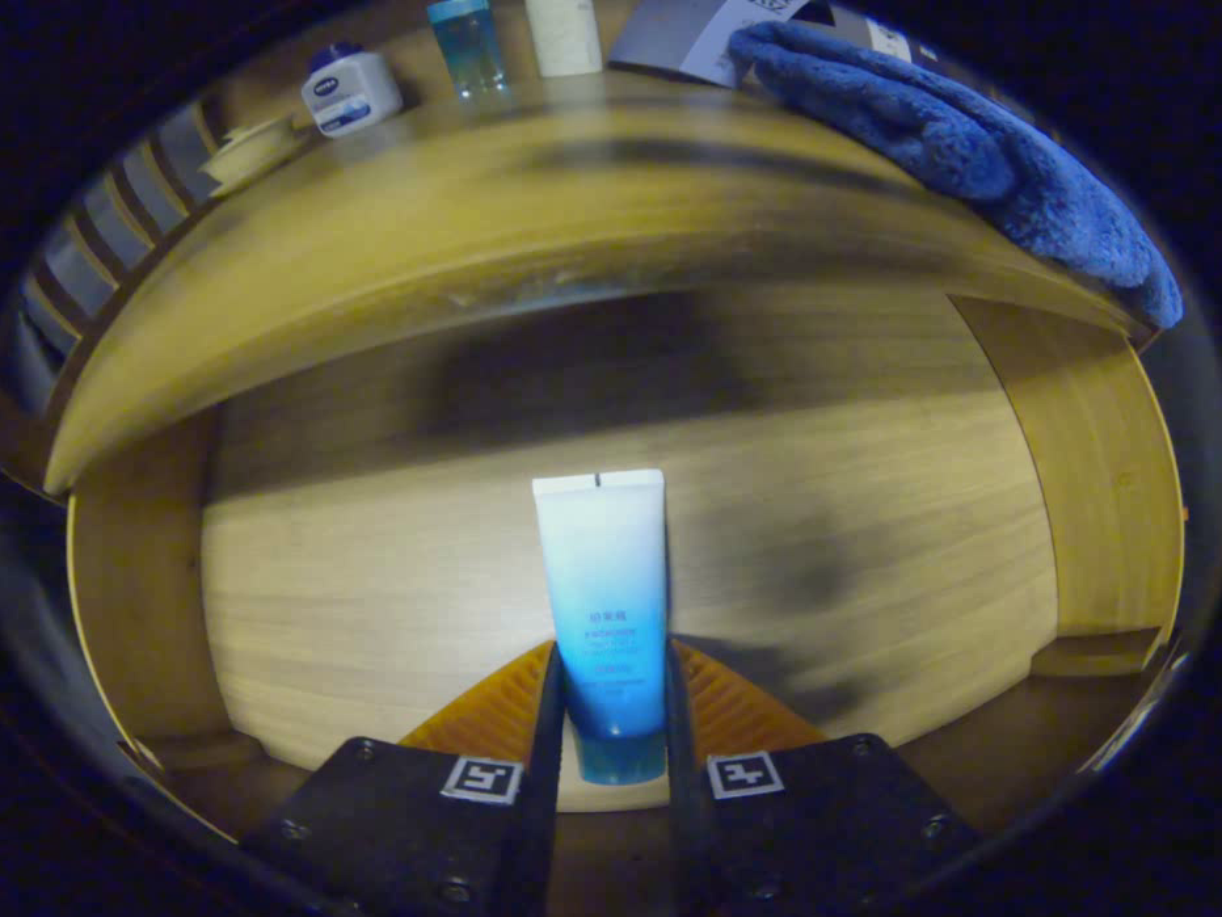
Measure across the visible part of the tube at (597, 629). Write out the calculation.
True size ≈ 3.6 cm
Edge pixels: (556, 634), (668, 623)
Size in the image = √((668 − 556)² + (634 − 623)²) = 113 px
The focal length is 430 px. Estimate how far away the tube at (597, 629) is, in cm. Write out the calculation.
Depth = focal length × true size / size in the image = 430 × 3.6 / 113 = 13.7 cm
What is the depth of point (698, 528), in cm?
17.2
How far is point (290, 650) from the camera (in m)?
0.155
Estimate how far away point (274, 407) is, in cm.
19.6
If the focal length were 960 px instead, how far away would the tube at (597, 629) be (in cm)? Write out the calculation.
Depth = focal length × true size / size in the image = 960 × 3.6 / 113 = 30.6 cm
